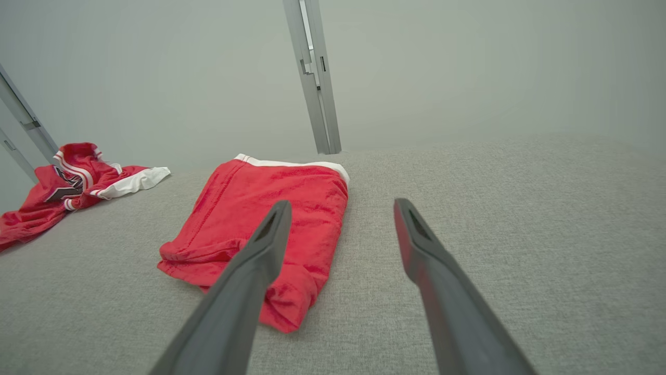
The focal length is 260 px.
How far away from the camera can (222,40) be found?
2.139 ft

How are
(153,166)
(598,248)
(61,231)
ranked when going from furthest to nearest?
(153,166) > (61,231) > (598,248)

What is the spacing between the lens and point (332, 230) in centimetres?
24.4

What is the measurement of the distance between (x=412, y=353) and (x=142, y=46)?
913 mm

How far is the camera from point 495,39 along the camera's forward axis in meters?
0.58

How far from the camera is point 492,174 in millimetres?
319

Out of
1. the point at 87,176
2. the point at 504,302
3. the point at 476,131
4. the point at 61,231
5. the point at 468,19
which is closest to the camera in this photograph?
the point at 504,302

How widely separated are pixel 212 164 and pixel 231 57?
0.35 meters

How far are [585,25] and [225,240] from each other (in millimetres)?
832

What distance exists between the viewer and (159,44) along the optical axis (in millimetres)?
672

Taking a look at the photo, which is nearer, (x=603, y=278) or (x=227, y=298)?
(x=227, y=298)

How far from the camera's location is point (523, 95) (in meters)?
0.63

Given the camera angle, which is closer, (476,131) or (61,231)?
(61,231)

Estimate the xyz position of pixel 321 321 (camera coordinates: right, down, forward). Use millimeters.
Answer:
(-8, 103, 195)

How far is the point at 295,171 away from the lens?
29.5 cm

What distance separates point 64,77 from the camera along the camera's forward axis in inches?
29.52

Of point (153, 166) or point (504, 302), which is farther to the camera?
point (153, 166)

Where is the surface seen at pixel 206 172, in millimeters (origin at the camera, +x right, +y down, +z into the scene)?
(-238, -25, 483)

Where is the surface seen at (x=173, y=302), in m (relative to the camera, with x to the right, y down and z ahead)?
(-0.145, 0.107, 0.230)

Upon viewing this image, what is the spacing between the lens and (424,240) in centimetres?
8.4

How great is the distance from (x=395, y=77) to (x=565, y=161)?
1.411 ft

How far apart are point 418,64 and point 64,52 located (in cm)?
101.0

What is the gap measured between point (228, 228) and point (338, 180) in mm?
124
